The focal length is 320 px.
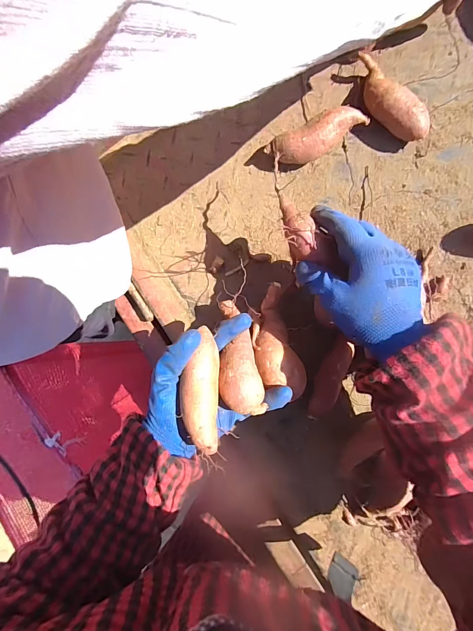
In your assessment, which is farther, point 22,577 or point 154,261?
point 154,261

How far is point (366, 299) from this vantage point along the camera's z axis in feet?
0.868

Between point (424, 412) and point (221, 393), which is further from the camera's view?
point (221, 393)

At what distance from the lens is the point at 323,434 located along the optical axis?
415 mm

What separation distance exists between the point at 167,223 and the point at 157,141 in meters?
0.112

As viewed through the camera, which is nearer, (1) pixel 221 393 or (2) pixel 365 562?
(1) pixel 221 393

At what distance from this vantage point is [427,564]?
0.913 feet

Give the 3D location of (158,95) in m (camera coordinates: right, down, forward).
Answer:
(-0.030, -0.083, 0.122)

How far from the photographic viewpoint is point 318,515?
0.425m

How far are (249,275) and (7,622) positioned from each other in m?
0.376

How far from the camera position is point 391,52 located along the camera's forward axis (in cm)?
39.5

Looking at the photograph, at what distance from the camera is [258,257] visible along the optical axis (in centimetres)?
42.7

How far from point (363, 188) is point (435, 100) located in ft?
0.420

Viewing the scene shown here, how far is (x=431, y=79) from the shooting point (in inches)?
15.35

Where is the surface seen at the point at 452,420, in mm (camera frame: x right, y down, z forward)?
(155, 76, 233)

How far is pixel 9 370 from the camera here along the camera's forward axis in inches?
18.34

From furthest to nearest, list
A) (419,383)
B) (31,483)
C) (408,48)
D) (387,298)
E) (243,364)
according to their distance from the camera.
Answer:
(31,483) > (408,48) > (243,364) > (387,298) > (419,383)

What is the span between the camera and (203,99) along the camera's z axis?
0.132 m

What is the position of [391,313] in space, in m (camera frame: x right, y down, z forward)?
(0.124, -0.002, 0.259)

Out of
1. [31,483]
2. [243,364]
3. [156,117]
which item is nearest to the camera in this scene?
[156,117]

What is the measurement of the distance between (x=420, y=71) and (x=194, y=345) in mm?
427

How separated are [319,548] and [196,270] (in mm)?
402

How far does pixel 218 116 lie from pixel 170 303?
0.256 metres
